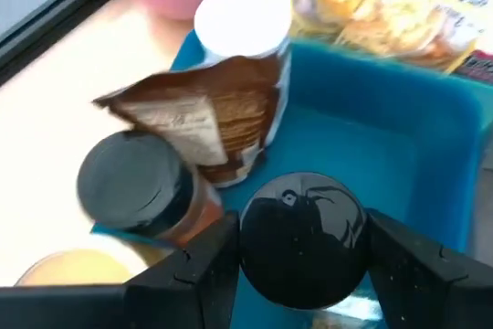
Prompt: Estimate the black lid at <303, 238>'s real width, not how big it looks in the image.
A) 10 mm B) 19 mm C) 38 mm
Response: C

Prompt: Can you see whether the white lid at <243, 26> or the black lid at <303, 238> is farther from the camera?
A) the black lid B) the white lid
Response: B

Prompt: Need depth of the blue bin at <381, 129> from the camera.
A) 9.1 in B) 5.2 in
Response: A

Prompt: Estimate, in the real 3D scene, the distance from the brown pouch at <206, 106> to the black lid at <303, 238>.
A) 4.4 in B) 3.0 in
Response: B

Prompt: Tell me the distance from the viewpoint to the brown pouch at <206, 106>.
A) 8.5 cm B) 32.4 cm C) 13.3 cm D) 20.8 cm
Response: C

